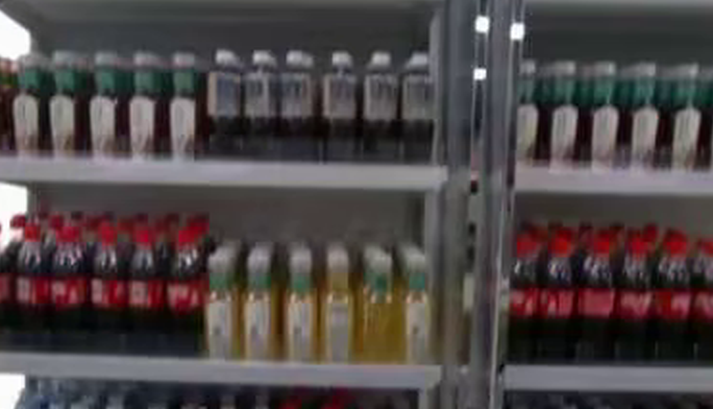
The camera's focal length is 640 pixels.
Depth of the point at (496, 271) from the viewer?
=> 1.036m.
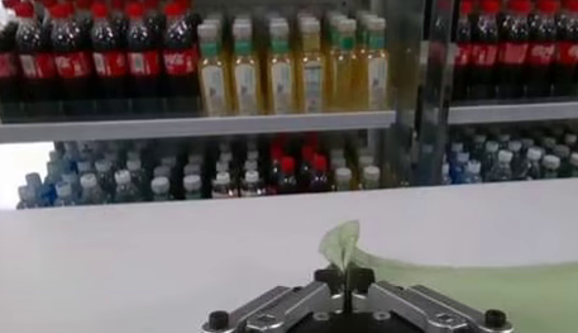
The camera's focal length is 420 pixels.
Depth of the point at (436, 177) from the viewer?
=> 0.881m.
